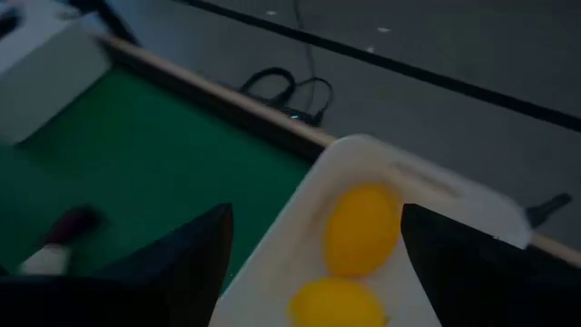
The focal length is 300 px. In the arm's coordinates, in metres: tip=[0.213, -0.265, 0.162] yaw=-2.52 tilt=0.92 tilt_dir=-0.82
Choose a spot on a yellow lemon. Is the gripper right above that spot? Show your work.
Yellow lemon: at (361, 232)
Where the gripper would land: (337, 281)
Error right in the image ≈ 0.022 m
Error up in the image ≈ 0.034 m
Image right, in the arm's axes = (cos(yaw), sin(yaw)) = (cos(-2.52), sin(-2.52)) = (-0.813, -0.582)
Image up, in the arm's axes = (-sin(yaw), cos(yaw)) = (0.582, -0.813)
Move = error right × image right + error up × image up = 0.022 × (-0.813, -0.582) + 0.034 × (0.582, -0.813) = (0.002, -0.040) m
Goal = tip + move = (0.213, -0.265) + (0.002, -0.040) = (0.215, -0.305) m
Distance to move = √(0.002² + (-0.040)²) = 0.040 m
Lined up (within 0.02 m)? 0.040 ≥ 0.02, so no
